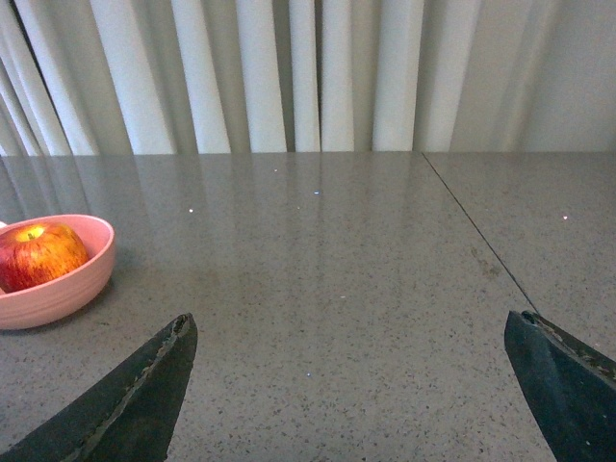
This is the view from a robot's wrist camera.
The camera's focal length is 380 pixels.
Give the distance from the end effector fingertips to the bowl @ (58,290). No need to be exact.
about 29 centimetres
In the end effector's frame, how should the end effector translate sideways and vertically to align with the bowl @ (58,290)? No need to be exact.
left by 21 centimetres, then down by 12 centimetres
